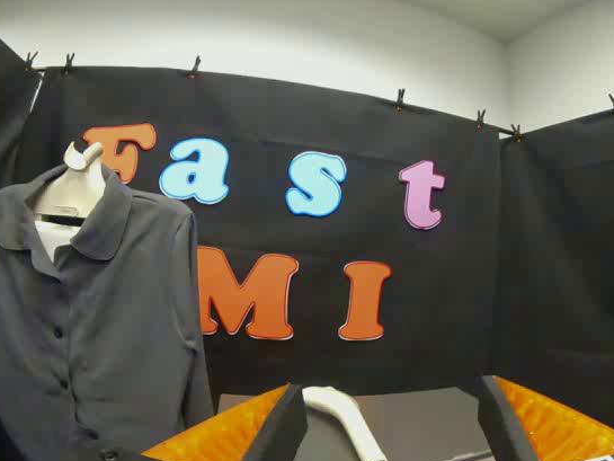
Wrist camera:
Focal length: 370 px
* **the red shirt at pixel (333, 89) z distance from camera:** Red shirt not found
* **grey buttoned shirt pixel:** (85, 325)
